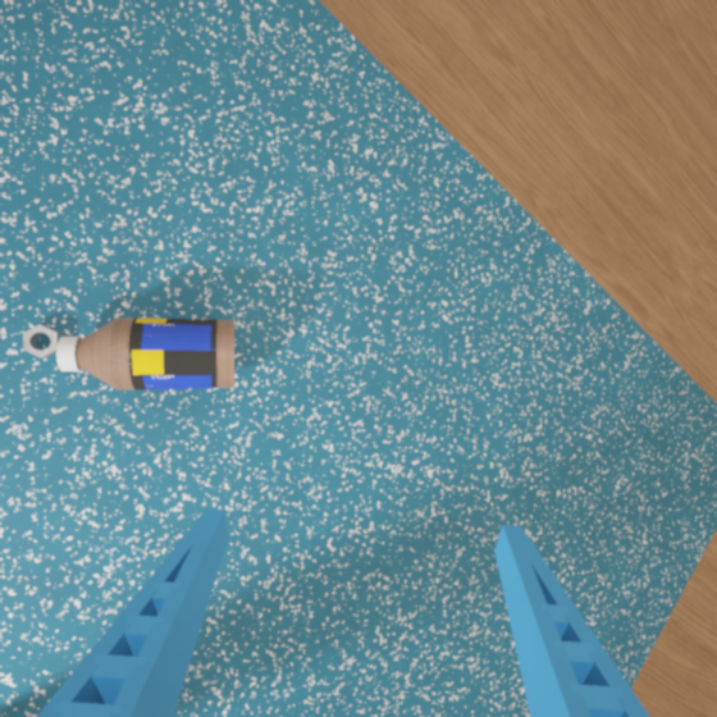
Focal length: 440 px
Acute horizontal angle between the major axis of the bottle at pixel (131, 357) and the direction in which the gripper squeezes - 2°
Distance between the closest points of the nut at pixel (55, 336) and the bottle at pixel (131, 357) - 1 centimeter
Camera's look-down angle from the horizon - 74°
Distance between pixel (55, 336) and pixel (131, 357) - 9 centimeters
